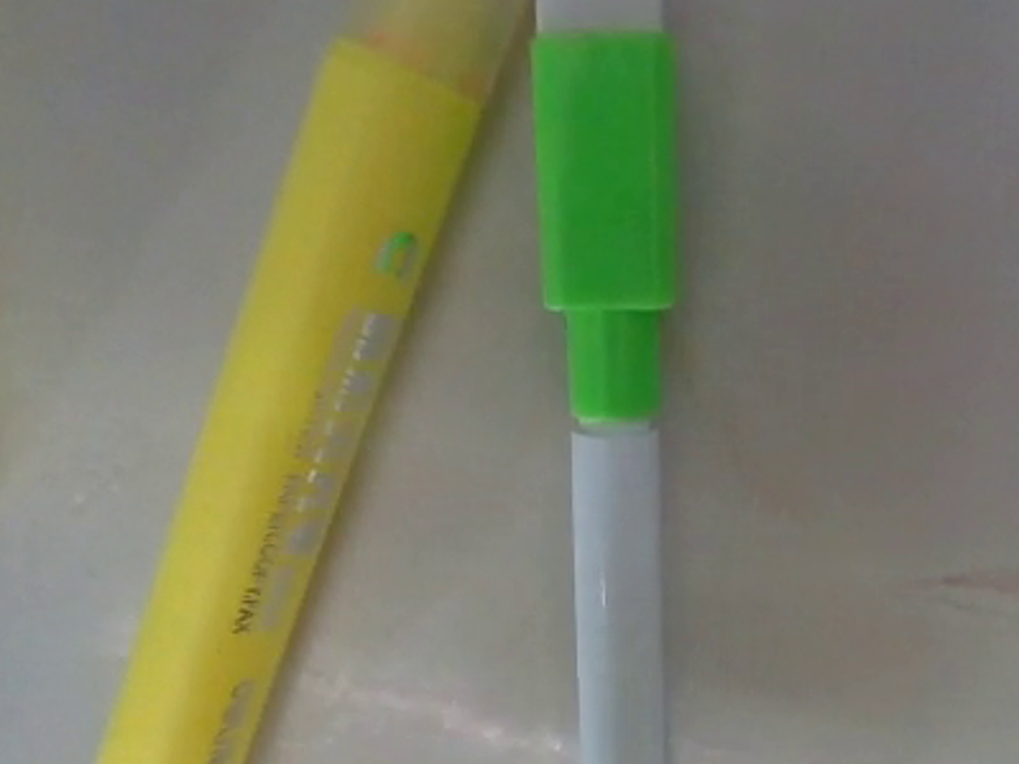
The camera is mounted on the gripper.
What length does the green cap at x=606, y=182 have? Measure in cm. 3.5
Does a 3 cm opening suffice to grasp the green cap at x=606, y=182 across its width? yes
How far into the scene is the green cap at x=606, y=182, counting from the camera? Measure in cm. 9.0
